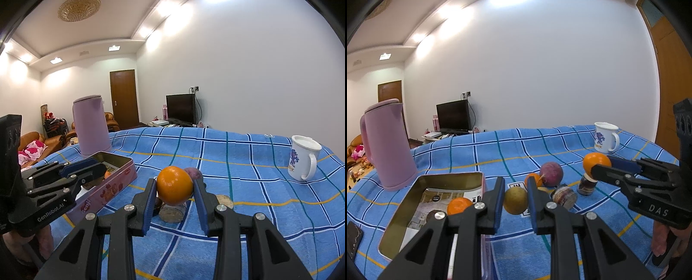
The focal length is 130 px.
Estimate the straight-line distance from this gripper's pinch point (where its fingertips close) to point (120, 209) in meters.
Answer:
0.066

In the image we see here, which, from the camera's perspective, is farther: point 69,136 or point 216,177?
point 69,136

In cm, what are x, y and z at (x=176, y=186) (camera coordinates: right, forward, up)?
(0.2, 11.1, -3.3)

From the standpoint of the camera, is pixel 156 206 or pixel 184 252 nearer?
pixel 184 252

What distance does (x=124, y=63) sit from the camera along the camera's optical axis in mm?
3605

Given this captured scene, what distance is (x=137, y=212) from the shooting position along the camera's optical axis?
7.6 centimetres

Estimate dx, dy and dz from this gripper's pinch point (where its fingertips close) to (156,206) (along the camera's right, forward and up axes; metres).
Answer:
(-0.030, 0.066, -0.055)

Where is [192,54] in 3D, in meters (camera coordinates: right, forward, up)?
(0.279, 1.641, 1.431)

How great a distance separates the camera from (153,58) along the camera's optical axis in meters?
2.713

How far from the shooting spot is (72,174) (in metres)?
0.116

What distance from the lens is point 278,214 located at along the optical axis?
5.98 inches

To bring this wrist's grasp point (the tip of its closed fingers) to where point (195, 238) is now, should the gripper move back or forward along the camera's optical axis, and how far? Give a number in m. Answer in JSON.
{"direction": "forward", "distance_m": 0.022}

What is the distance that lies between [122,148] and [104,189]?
0.298m

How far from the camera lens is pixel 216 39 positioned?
1.195 m

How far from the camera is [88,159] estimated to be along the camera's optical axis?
6.28 inches

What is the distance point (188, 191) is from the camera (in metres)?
0.113

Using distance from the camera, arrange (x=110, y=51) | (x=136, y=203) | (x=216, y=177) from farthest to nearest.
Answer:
(x=110, y=51), (x=216, y=177), (x=136, y=203)

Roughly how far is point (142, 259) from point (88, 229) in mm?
119

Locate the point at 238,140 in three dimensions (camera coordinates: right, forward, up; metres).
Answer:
(0.198, 0.377, 0.026)

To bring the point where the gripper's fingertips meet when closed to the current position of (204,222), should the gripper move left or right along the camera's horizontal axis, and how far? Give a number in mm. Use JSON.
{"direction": "right", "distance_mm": 18}

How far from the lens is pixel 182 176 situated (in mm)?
118

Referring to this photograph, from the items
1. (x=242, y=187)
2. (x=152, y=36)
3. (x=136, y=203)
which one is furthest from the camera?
(x=152, y=36)

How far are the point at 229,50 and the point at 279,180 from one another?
1.560m

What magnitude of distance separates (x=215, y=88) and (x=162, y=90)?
1.462 meters

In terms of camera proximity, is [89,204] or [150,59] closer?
[89,204]

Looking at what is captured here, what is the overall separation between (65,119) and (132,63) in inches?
116.39

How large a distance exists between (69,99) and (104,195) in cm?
452.3
